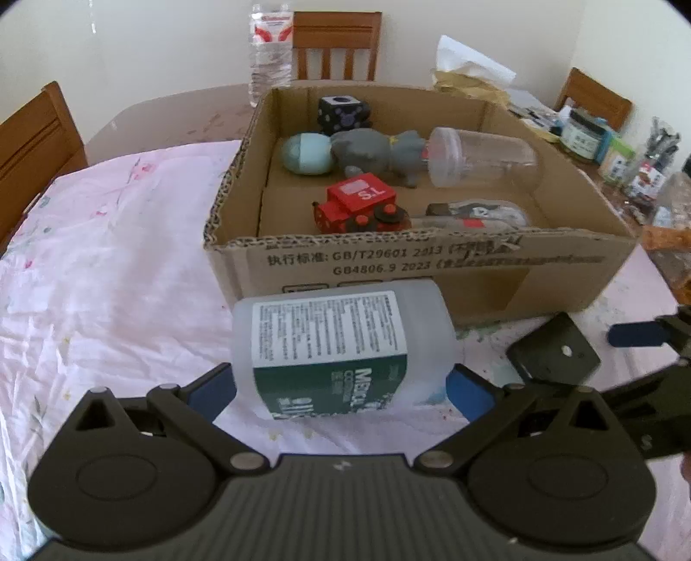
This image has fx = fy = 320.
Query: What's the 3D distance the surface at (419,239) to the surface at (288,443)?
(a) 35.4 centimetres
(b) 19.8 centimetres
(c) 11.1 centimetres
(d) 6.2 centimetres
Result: c
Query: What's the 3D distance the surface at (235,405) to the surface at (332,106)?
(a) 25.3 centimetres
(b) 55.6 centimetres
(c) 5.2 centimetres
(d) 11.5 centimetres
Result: a
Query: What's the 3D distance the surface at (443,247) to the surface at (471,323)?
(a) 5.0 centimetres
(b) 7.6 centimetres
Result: b
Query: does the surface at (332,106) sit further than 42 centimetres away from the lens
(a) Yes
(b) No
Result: b
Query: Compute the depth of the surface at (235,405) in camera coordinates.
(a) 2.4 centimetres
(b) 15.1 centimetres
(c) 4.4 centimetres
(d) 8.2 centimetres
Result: b
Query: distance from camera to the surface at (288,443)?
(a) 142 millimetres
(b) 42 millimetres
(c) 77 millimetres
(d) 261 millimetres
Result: a
